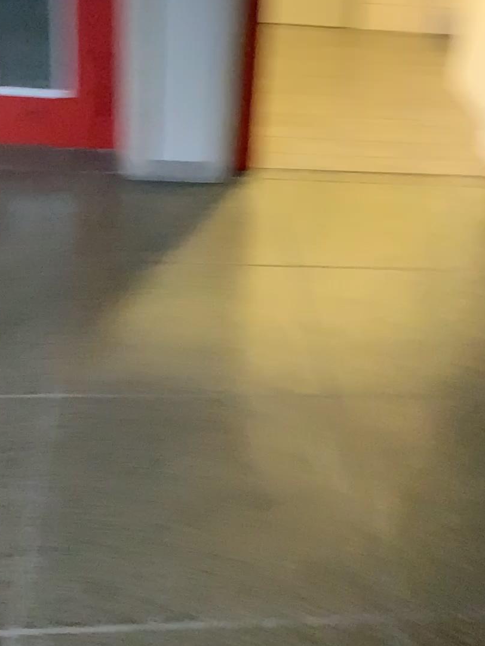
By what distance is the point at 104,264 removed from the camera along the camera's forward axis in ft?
9.22

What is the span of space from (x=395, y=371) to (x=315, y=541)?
680 mm

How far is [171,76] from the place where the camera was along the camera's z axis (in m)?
3.22

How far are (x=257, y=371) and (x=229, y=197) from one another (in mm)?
1101

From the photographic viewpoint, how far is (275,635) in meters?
1.67

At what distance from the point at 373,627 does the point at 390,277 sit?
4.52ft

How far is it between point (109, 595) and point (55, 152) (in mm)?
2170

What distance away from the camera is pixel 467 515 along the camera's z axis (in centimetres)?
197

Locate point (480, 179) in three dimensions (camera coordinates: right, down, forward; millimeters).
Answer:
(925, -558, 3639)

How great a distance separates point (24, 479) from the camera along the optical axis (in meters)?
1.98

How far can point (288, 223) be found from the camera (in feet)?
10.4

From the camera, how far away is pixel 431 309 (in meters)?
2.73

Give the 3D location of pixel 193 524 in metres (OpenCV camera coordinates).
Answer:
(-0.10, 0.40, 1.90)

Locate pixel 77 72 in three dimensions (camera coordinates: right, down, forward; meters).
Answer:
(-0.59, -0.91, 3.44)

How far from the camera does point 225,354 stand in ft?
7.99

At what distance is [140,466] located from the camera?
6.68ft
